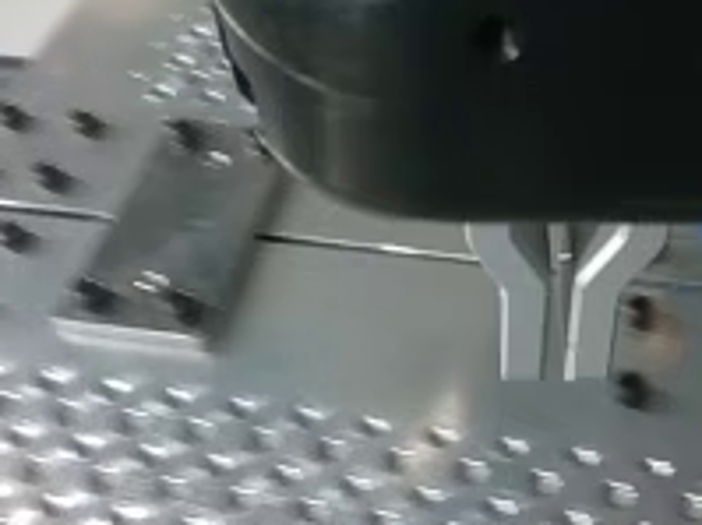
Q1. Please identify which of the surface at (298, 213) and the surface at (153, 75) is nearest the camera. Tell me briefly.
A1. Going with the surface at (298, 213).

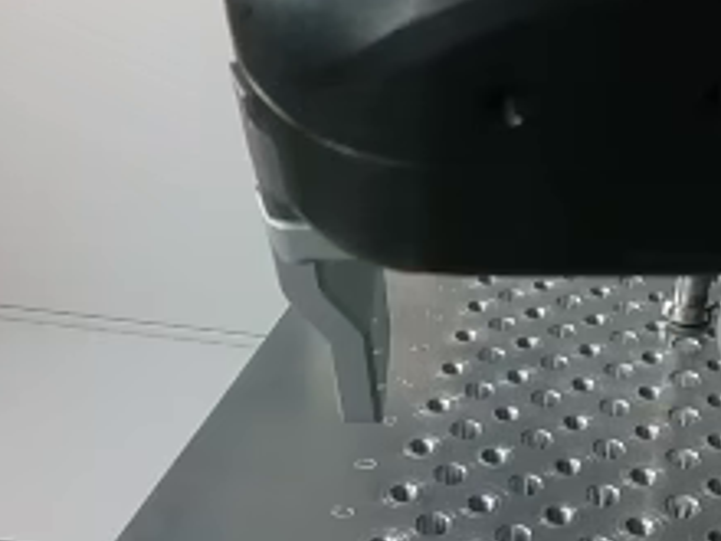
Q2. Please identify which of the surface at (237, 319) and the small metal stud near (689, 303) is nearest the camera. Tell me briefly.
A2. Going with the small metal stud near (689, 303).

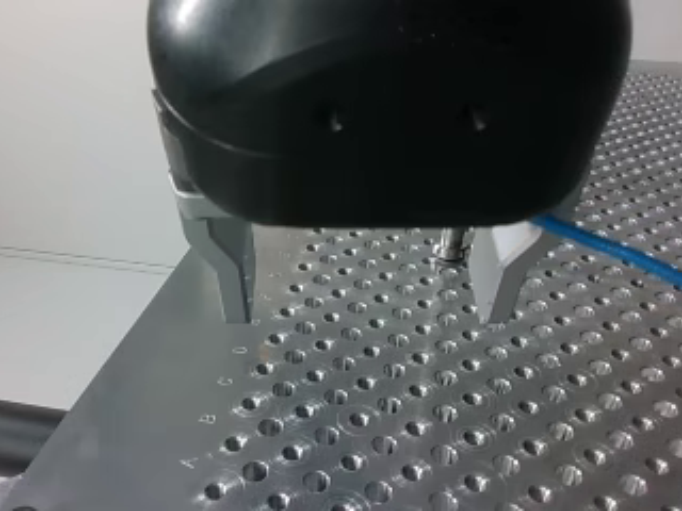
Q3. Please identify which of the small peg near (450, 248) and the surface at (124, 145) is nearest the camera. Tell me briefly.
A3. Going with the small peg near (450, 248).

